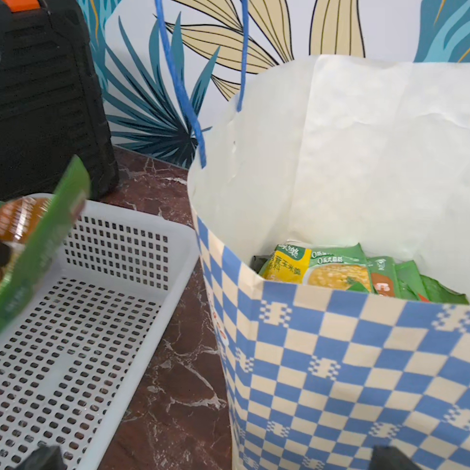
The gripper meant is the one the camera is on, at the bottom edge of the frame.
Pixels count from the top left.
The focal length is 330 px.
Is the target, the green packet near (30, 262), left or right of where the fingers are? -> Going by the photo, left.
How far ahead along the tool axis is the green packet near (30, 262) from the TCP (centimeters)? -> 18.0 centimeters along the approach axis.
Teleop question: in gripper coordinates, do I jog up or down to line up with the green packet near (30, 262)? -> Move the gripper down.
